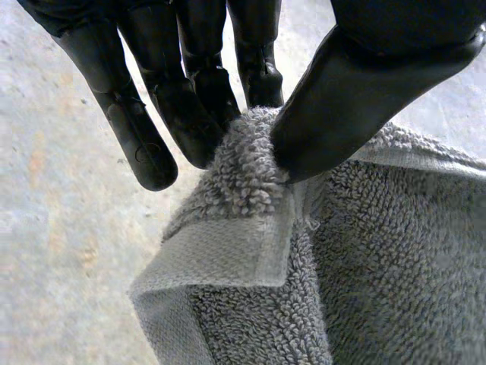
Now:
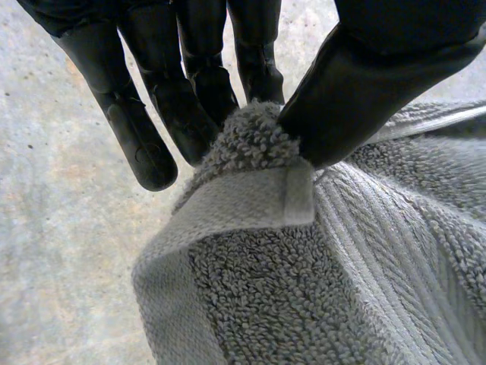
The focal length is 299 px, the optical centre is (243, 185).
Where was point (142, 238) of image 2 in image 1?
[37, 342]
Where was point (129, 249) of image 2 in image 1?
[18, 353]
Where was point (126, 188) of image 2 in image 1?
[41, 286]
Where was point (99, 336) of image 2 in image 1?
out of view
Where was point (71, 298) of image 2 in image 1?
out of view
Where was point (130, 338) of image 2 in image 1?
out of view
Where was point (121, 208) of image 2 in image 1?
[28, 306]
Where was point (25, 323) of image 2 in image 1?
out of view
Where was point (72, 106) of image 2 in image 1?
[19, 197]
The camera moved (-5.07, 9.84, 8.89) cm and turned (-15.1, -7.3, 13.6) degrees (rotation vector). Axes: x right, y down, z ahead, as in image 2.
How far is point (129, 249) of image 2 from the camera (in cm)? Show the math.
Same point in image 1: (18, 353)
Lens distortion: small
Corrected for the turn = (18, 353) rotated by (15.1, 7.3, -13.6) degrees = (121, 288)
Disparity in y = 288 - 249 = 39 px
Pixels from centre = 288 - 185 = 103 px
Depth = (focal length * move down - pixels from centre * move ahead) / disparity = (299 * 9.84 - 103 * 8.89) / 39 = (2942.16 - 915.67) / 39 = 2026.49 / 39 = 52.0 cm
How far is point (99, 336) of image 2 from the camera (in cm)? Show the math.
Same point in image 1: out of view, so can't triangulate
Depth by eye: about 48.4 cm
